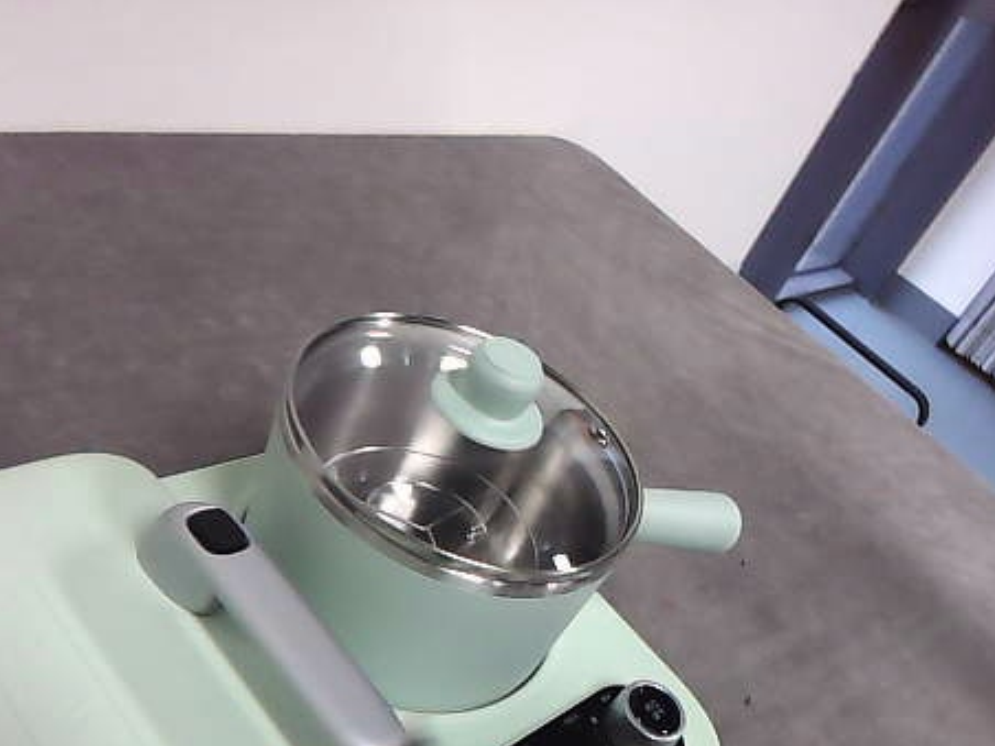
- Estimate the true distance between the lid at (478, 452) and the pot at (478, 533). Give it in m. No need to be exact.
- 0.03 m
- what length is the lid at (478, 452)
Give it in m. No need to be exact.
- 0.15 m
